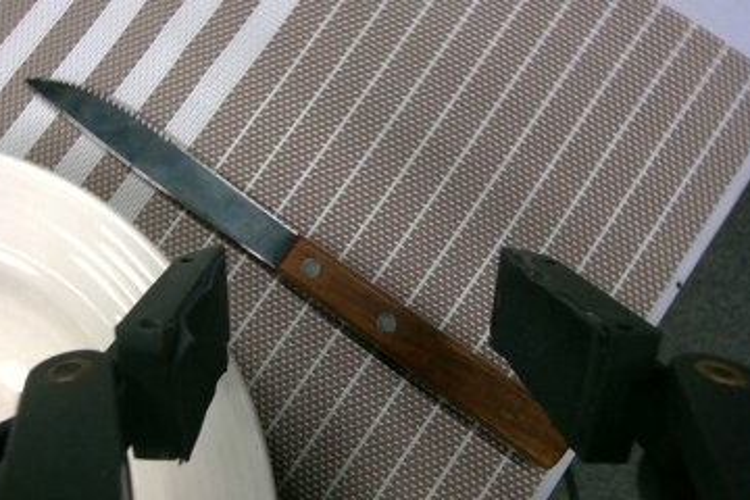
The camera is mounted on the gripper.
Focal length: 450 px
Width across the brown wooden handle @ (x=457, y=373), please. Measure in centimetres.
To fit around the brown wooden handle @ (x=457, y=373), the fingers should spread 1.4 cm.

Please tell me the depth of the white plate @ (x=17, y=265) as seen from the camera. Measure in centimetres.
From where the picture was taken, the white plate @ (x=17, y=265) is about 12.1 cm away.

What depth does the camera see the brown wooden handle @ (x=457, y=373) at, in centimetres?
The brown wooden handle @ (x=457, y=373) sits 12.9 cm from the camera.

